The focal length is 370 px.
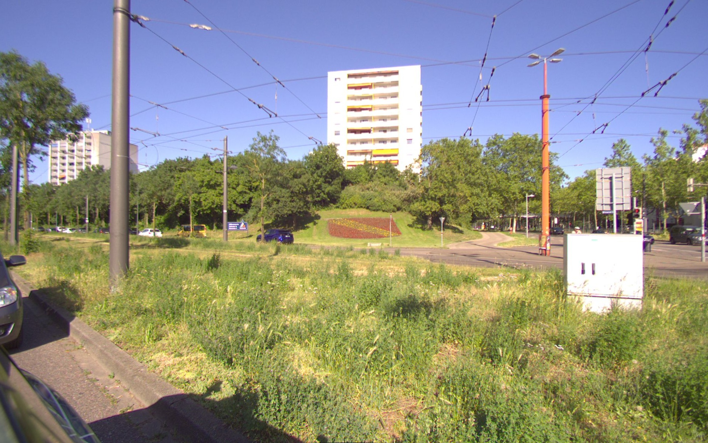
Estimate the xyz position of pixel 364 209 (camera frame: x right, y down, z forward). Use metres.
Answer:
(2.44, -1.50, 54.55)

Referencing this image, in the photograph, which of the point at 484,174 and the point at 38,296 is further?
the point at 484,174

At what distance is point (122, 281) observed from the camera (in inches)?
264

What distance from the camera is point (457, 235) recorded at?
162 feet

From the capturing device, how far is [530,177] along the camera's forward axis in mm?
67600

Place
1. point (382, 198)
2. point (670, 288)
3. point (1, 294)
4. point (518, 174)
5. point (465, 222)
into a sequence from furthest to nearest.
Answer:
point (518, 174) > point (465, 222) > point (382, 198) > point (670, 288) > point (1, 294)

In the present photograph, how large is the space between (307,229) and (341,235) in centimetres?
610

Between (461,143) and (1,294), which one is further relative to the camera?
(461,143)

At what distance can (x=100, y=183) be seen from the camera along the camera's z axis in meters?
50.6

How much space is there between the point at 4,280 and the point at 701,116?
50986 mm

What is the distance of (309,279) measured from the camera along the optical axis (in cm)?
1014

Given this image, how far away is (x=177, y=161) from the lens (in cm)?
6259

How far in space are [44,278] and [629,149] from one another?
66767mm

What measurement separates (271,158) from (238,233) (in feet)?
98.0

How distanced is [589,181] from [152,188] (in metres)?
67.3

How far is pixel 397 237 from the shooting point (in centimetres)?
4412

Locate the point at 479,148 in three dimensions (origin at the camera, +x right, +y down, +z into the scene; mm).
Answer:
(26625, -14269, 75028)

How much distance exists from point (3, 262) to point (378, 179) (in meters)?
57.2

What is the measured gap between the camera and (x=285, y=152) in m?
25.0

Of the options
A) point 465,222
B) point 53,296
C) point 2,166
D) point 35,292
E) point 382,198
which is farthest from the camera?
point 465,222

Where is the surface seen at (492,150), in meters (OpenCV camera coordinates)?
(28.85, -13.71, 73.90)

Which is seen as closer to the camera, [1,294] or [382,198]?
[1,294]

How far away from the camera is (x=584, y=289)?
6.52 m
